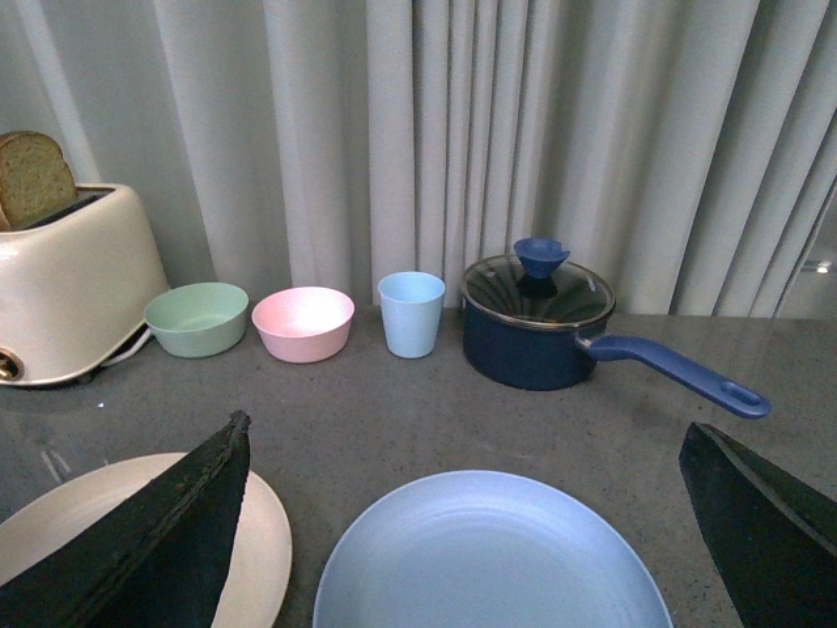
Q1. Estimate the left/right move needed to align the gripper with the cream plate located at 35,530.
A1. 28.3 cm to the left, more or less.

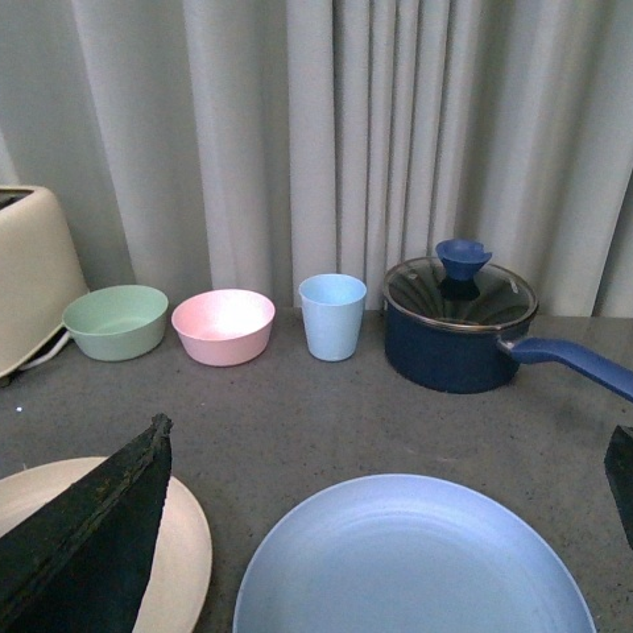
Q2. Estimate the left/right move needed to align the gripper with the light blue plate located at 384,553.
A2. 2.3 cm to the right, more or less.

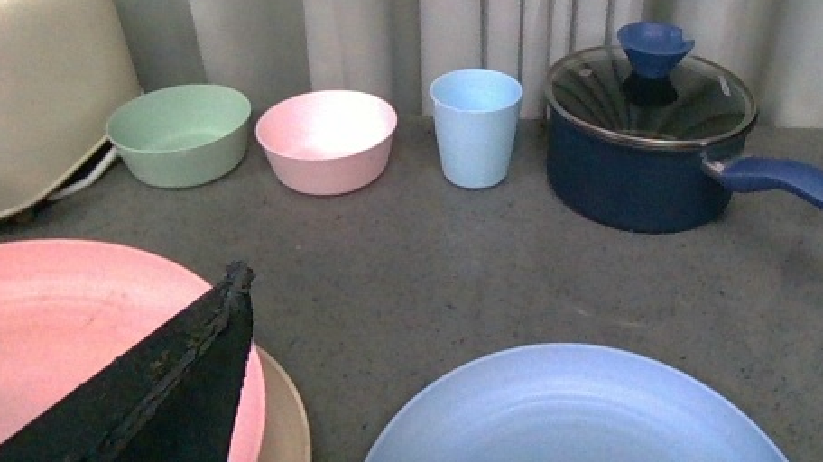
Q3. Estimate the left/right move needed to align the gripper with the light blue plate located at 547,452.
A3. 2.5 cm to the right, more or less.

